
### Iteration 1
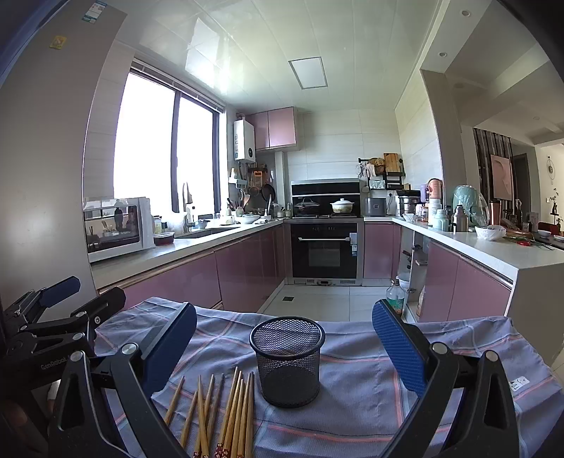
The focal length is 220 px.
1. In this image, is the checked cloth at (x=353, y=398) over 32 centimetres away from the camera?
no
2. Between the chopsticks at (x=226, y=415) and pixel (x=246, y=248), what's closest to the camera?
the chopsticks at (x=226, y=415)
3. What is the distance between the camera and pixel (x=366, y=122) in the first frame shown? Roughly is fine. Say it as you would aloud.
two hundred fifty centimetres
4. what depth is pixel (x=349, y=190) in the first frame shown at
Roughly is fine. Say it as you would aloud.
two hundred sixty-three centimetres

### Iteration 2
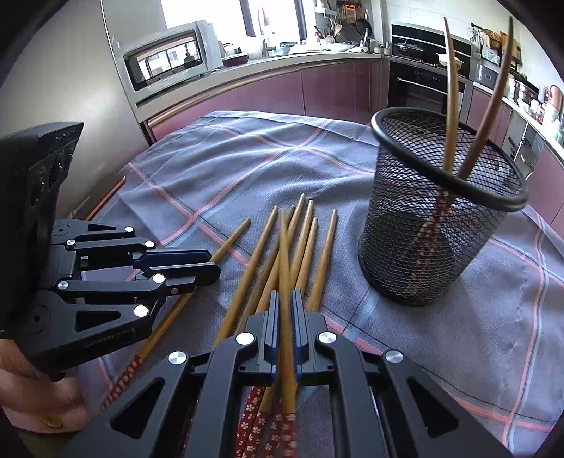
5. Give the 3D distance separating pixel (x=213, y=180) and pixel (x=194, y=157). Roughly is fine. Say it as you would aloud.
nine centimetres

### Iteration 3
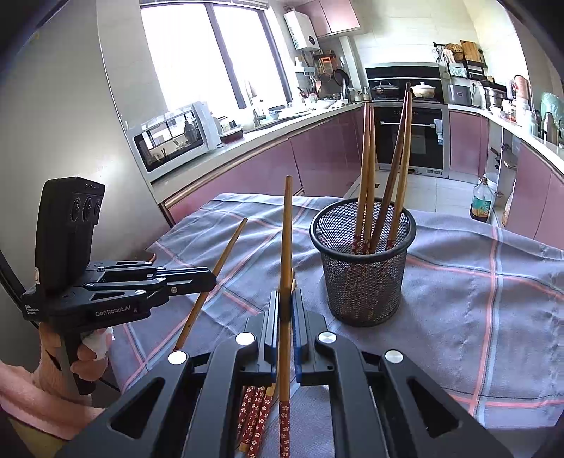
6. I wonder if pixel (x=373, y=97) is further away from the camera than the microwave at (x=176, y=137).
yes
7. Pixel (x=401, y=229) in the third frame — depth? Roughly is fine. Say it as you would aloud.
seventeen centimetres
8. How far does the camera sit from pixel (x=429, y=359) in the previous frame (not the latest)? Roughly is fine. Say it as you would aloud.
ten centimetres
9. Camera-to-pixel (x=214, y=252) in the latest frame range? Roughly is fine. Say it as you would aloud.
thirty-six centimetres
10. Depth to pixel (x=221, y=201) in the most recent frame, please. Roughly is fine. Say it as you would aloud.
fifty-four centimetres
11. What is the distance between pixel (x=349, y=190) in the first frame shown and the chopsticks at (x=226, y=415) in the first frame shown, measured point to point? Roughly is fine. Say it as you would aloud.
two hundred seventy-five centimetres
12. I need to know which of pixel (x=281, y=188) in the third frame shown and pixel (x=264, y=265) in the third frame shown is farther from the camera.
pixel (x=281, y=188) in the third frame shown
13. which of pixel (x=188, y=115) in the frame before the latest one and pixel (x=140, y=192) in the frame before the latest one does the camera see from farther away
pixel (x=188, y=115) in the frame before the latest one
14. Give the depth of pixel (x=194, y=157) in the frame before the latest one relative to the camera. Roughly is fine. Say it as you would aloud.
twenty-eight centimetres
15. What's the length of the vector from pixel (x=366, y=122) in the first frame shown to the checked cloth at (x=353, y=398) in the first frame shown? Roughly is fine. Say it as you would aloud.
three hundred fifteen centimetres
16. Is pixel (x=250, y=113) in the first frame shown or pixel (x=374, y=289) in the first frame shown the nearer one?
pixel (x=374, y=289) in the first frame shown
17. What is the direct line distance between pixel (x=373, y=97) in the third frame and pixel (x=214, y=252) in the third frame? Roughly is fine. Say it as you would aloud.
two hundred forty-six centimetres
